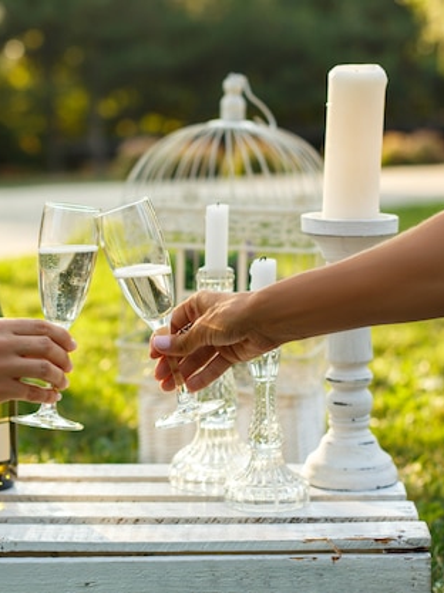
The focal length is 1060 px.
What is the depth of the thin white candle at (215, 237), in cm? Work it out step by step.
Edge pixels: (217, 203), (216, 270)
Physical span ~ 14.4 cm
Apparent span = sqrt((217 - 216)**2 + (270 - 203)**2) = 67 px
Depth = focal length * physical span / apparent span = 1060 * 14.4 / 67 = 227.8 cm
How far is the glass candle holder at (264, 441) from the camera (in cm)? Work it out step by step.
Edge pixels: (253, 359), (285, 511)
Physical span ~ 31.9 cm
Apparent span = sqrt((285 - 253)**2 + (511 - 359)**2) = 155 px
Depth = focal length * physical span / apparent span = 1060 * 31.9 / 155 = 218.2 cm
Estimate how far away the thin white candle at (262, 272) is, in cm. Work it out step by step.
Edge pixels: (262, 257), (262, 288)
Physical span ~ 6.5 cm
Apparent span = 288 - 257 = 31 px
Depth = focal length * physical span / apparent span = 1060 * 6.5 / 31 = 222.3 cm
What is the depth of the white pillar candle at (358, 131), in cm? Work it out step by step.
Edge pixels: (358, 64), (348, 219)
Physical span ~ 35.3 cm
Apparent span = sqrt((358 - 348)**2 + (219 - 64)**2) = 155 px
Depth = focal length * physical span / apparent span = 1060 * 35.3 / 155 = 241.4 cm
